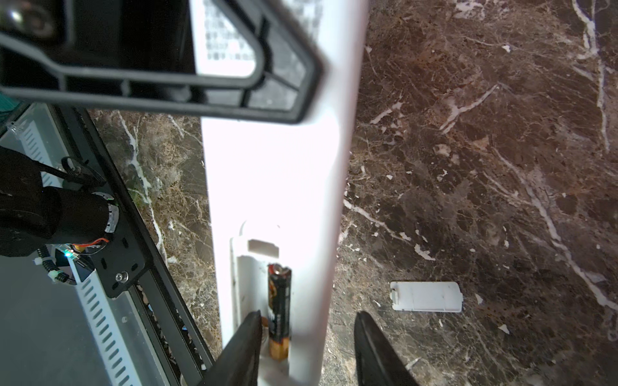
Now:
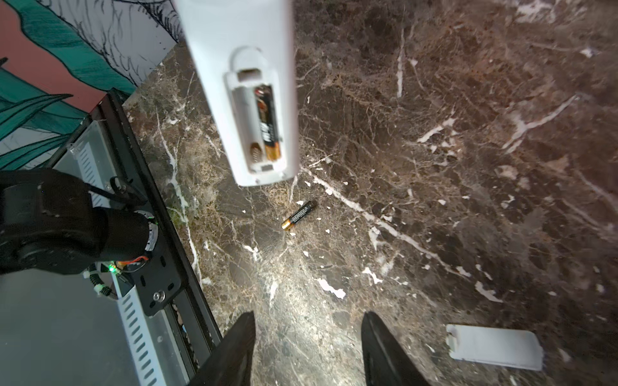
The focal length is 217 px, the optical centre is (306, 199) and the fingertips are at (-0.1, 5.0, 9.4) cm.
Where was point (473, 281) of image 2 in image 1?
[413, 244]
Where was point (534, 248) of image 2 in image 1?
[461, 214]
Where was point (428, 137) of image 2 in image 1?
[379, 119]
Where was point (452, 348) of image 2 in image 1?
[394, 302]
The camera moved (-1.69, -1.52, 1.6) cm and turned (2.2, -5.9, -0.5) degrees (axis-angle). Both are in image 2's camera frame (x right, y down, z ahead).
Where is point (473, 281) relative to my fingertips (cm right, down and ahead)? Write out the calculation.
Match in image 1: (413, 244)
Lens distortion: small
Without the rotation = (413, 244) rotated by (-2.2, 5.9, 0.5) degrees = (443, 257)
Disparity in x = 443 − 473 = -30 px
Pixels from centre = 443 − 306 = 137 px
Depth = (focal length × move right − pixels from centre × move ahead) / disparity = (217 × (-1.69) − 137 × 1.6) / (-30) = (-366.73 − 219.2) / (-30) = -585.93 / (-30) = 19.5 cm
Right of the camera ≈ 15.1 cm
Down from the camera ≈ 6.9 cm
Offset = (right, down, depth) − fingertips = (15.1, 6.9, 19.5) − (-0.1, 5.0, 9.4) = (15.2, 1.9, 10.1) cm
Between the fingers? no
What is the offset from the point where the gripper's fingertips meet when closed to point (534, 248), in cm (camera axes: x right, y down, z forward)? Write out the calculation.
Match in image 1: (461, 214)
Lens distortion: small
Without the rotation = (461, 214) rotated by (-2.2, 5.9, 0.5) degrees = (498, 226)
Disparity in x = 498 − 534 = -36 px
Pixels from centre = 498 − 306 = 192 px
Depth = (focal length × move right − pixels from centre × move ahead) / disparity = (217 × (-1.69) − 192 × 1.6) / (-36) = (-366.73 − 307.2) / (-36) = -673.93 / (-36) = 18.7 cm
Right of the camera ≈ 19.8 cm
Down from the camera ≈ 3.9 cm
Offset = (right, down, depth) − fingertips = (19.8, 3.9, 18.7) − (-0.1, 5.0, 9.4) = (19.9, -1.1, 9.3) cm
Between the fingers? no
